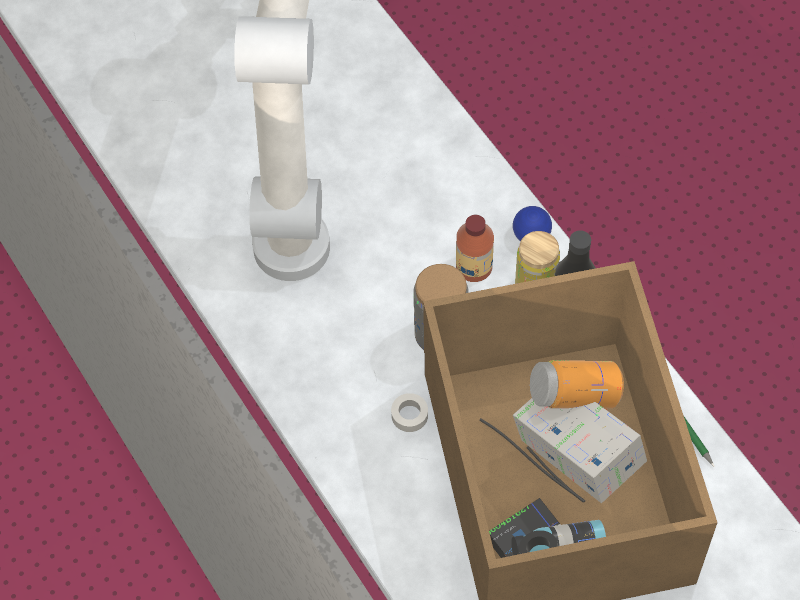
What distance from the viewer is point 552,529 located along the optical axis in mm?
2445

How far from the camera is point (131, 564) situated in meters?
3.256

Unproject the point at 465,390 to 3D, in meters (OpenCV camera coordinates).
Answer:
(0.097, 0.133, 2.630)

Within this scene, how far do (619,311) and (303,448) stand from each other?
0.499m

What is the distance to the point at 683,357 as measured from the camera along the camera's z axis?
11.303 feet

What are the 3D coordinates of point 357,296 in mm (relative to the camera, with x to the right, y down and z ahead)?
(-65, -5, 2717)

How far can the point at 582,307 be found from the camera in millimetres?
2544

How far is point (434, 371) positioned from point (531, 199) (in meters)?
0.433

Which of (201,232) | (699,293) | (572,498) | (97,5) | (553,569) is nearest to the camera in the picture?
(553,569)

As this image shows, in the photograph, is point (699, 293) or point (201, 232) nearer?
point (201, 232)

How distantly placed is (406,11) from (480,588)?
5.853ft

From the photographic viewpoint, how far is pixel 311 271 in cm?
272.2

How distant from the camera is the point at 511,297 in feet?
8.123

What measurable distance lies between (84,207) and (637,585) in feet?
2.955

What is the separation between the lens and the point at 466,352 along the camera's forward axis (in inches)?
101.94

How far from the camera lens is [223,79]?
2.926m

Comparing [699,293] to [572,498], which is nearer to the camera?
[572,498]
